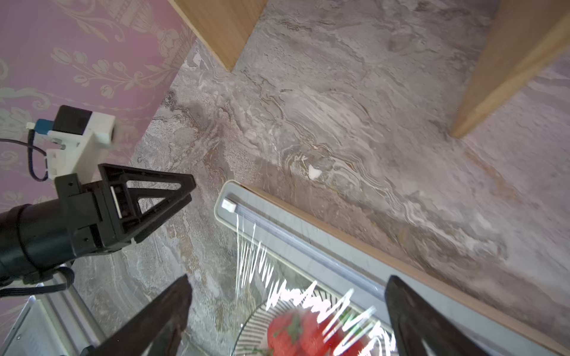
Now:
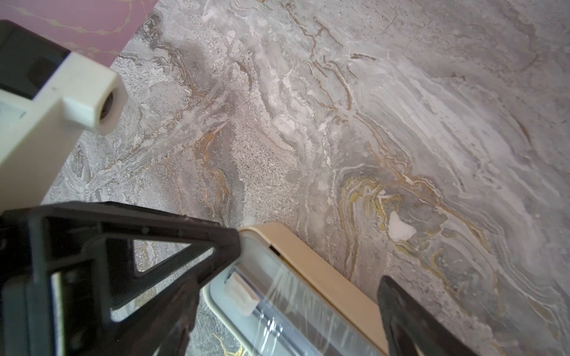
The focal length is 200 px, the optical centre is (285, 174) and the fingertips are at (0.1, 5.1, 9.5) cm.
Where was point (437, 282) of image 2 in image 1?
[334, 194]
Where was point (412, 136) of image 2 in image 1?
[314, 124]
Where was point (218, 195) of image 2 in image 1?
[220, 181]
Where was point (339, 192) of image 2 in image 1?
[282, 163]
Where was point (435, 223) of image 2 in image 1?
[330, 165]
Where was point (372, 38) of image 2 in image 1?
[289, 79]
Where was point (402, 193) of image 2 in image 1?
[313, 155]
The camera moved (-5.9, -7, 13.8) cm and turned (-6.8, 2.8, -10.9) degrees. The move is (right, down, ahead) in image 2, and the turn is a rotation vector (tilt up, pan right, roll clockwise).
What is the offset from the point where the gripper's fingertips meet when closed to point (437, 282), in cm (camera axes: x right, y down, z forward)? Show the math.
Match in image 1: (334, 194)
Lens distortion: small
With the camera's turn undone = (334, 194) rotated by (6.8, -2.8, 10.9) degrees = (321, 178)
Disparity in x = 321 − 437 = -116 px
Pixels from centre = 321 − 285 = 36 px
Depth = (focal length × move right − pixels from centre × move ahead) ÷ disparity = (200 × (-5.9) − 36 × 13.8) ÷ (-116) = (-1180 − 496.8) ÷ (-116) = -1676.8 ÷ (-116) = 14.5 cm
Right of the camera ≈ 11.1 cm
Down from the camera ≈ 7.4 cm
Offset = (right, down, depth) − fingertips = (11.1, 7.4, 14.5) − (0.1, 5.1, 9.5) = (11.0, 2.3, 5.0) cm
Between the fingers? no
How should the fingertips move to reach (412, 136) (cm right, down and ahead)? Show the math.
Match in image 1: (314, 124)
Lens distortion: small
With the camera's turn undone = (314, 124) rotated by (6.8, -2.8, 10.9) degrees = (316, 104)
Disparity in x = 316 − 412 = -96 px
Pixels from centre = 316 − 285 = 31 px
Depth = (focal length × move right − pixels from centre × move ahead) ÷ disparity = (200 × (-5.9) − 31 × 13.8) ÷ (-96) = (-1180 − 427.8) ÷ (-96) = -1607.8 ÷ (-96) = 16.7 cm
Right of the camera ≈ 10.6 cm
Down from the camera ≈ -3.0 cm
Offset = (right, down, depth) − fingertips = (10.6, -3.0, 16.7) − (0.1, 5.1, 9.5) = (10.5, -8.1, 7.2) cm
Between the fingers? no
